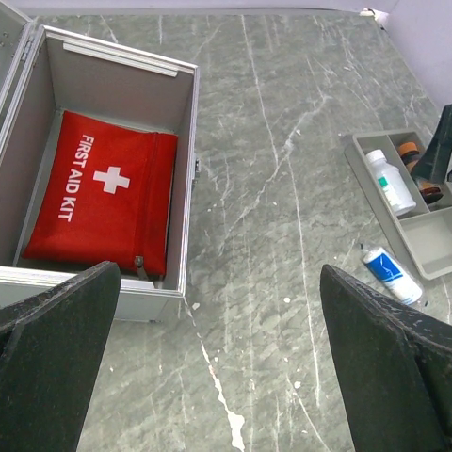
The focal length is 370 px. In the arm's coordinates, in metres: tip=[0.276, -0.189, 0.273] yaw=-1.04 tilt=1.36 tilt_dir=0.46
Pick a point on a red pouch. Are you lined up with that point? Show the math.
Red pouch: pixel (105, 204)
Where the gripper would land, going straight down: (152, 360)
Offset right in the image ≈ -0.069 m
Offset up in the image ≈ 0.140 m
Image right, in the arm's axes = (cos(yaw), sin(yaw)) = (cos(-1.04), sin(-1.04)) = (0.506, -0.862)
Image up, in the arm's axes = (-sin(yaw), cos(yaw)) = (0.862, 0.506)
Move = offset right × image right + offset up × image up = -0.069 × (0.506, -0.862) + 0.140 × (0.862, 0.506) = (0.086, 0.130) m
Target = tip + move = (0.276, -0.189) + (0.086, 0.130) = (0.362, -0.059) m
Distance to move = √(0.086² + 0.130²) = 0.156 m
Lined up (within 0.02 m)? 0.156 ≥ 0.02, so no
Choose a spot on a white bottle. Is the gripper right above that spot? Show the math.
White bottle: pixel (388, 176)
Where the gripper would land, going straight down: (152, 360)
Offset right in the image ≈ 0.301 m
Offset up in the image ≈ 0.259 m
Image right, in the arm's axes = (cos(yaw), sin(yaw)) = (cos(-1.04), sin(-1.04)) = (0.506, -0.862)
Image up, in the arm's axes = (-sin(yaw), cos(yaw)) = (0.862, 0.506)
Move = offset right × image right + offset up × image up = 0.301 × (0.506, -0.862) + 0.259 × (0.862, 0.506) = (0.376, -0.128) m
Target = tip + move = (0.276, -0.189) + (0.376, -0.128) = (0.652, -0.317) m
Distance to move = √(0.376² + (-0.128)²) = 0.397 m
Lined up (within 0.02 m)? 0.397 ≥ 0.02, so no
